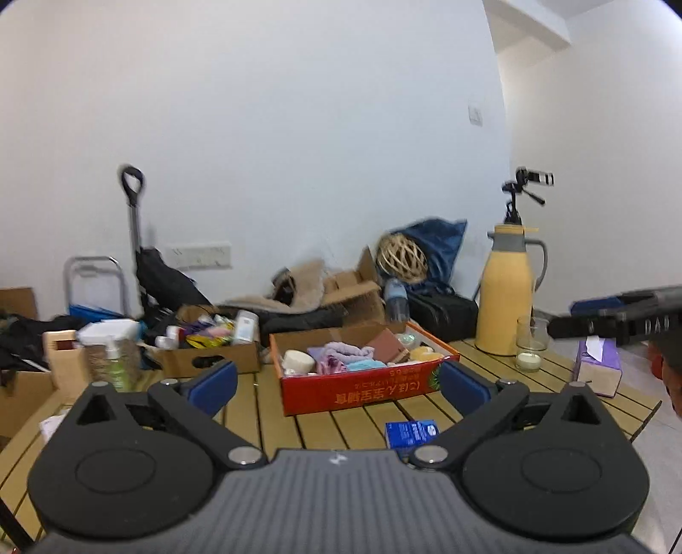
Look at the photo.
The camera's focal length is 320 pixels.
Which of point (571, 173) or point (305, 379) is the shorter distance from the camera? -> point (305, 379)
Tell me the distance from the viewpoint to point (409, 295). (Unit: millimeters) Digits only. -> 992
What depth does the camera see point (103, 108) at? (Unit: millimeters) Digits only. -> 894
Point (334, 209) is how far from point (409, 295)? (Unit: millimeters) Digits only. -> 485
